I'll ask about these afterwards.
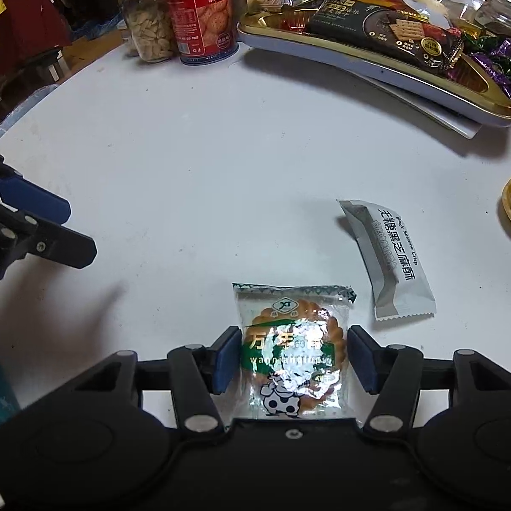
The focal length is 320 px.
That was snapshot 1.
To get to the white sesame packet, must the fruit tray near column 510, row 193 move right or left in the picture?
left
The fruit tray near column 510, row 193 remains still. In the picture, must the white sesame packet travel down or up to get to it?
up
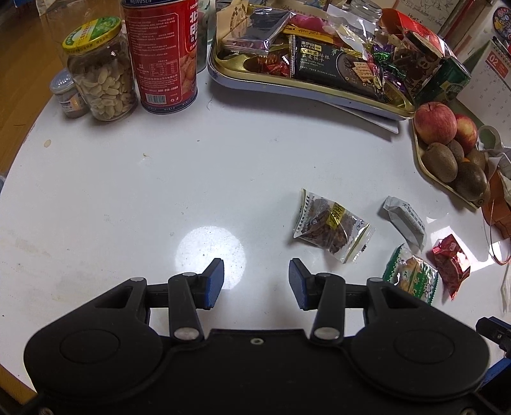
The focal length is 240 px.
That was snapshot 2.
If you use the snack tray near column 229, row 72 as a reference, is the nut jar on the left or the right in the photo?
left
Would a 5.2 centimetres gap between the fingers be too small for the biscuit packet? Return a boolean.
False
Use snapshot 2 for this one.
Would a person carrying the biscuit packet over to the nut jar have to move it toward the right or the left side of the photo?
left
